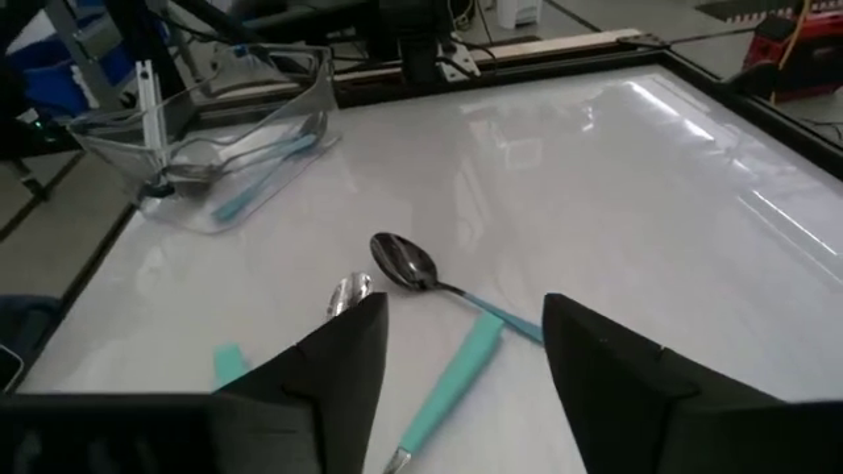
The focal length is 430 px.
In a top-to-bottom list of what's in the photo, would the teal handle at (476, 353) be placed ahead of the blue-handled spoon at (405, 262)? no
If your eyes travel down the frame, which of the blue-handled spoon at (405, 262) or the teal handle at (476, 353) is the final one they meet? the teal handle
